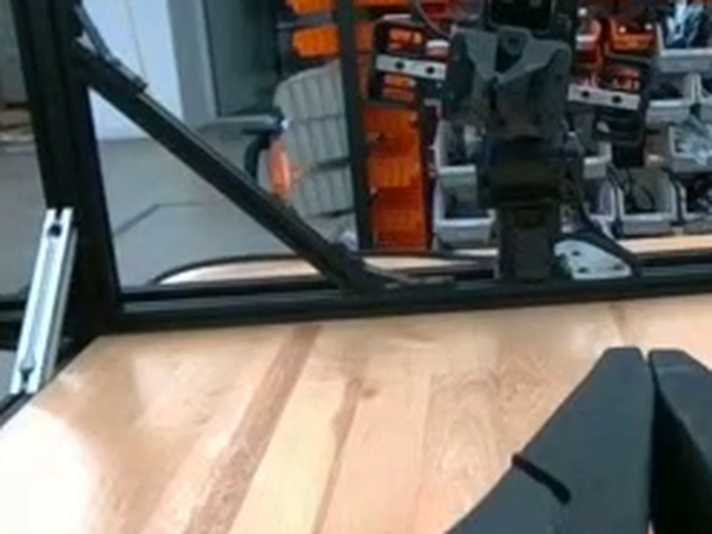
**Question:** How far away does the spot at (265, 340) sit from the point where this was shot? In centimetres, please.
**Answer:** About 75.0 cm from the camera.

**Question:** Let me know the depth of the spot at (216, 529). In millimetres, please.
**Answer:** About 493 mm.

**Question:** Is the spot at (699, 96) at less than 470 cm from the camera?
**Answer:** Yep

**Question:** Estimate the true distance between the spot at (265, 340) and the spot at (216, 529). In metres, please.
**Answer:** My estimate is 0.268 m.

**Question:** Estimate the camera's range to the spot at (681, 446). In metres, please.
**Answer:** About 0.079 m from the camera.

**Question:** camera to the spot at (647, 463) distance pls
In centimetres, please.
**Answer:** 7.3 cm from the camera.

